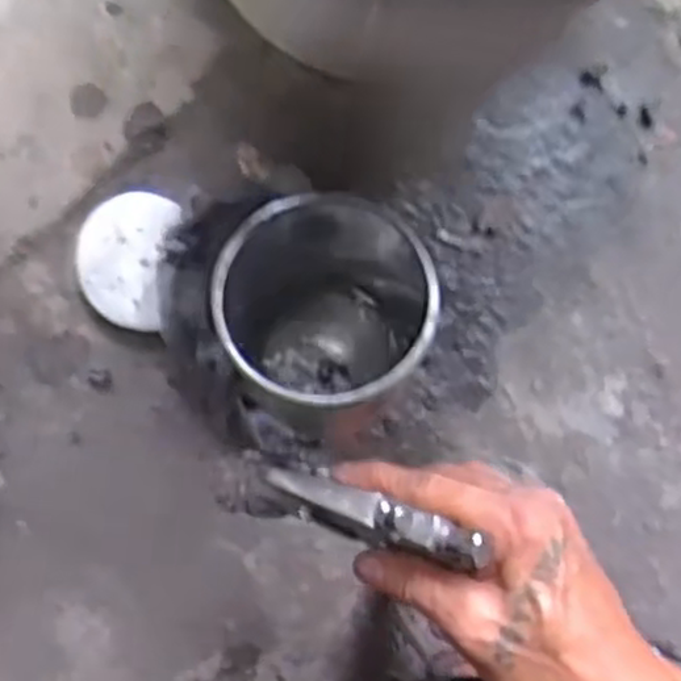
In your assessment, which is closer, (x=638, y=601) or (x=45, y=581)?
(x=45, y=581)

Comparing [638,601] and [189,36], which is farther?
[638,601]

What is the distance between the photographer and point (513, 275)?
613 millimetres

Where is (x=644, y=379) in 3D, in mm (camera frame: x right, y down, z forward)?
(200, 26, 634)

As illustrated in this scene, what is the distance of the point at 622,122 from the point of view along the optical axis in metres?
0.630

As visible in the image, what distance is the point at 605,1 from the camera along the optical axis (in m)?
0.611

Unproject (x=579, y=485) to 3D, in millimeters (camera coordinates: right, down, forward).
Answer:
(157, 96, 630)

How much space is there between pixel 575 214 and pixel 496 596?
308 millimetres

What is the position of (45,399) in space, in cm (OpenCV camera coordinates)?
(-17.4, 3.4, 55.8)

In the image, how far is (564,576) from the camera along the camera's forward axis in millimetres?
387

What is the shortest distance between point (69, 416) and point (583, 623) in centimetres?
32.0

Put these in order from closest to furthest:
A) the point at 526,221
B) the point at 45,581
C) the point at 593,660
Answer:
the point at 593,660, the point at 45,581, the point at 526,221

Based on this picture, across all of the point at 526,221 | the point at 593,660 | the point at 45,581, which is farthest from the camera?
the point at 526,221

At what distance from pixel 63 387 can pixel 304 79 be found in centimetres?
23.1

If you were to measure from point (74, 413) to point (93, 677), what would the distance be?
0.161 metres

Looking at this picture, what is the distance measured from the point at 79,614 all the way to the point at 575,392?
0.342 m

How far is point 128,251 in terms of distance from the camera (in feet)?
1.806

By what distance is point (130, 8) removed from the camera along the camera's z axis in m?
0.567

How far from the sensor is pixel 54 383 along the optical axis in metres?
0.558

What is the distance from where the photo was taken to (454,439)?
60.7 centimetres

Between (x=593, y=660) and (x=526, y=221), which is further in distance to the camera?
(x=526, y=221)

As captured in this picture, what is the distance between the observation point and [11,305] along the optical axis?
0.552 meters

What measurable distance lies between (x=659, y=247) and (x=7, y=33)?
16.70 inches
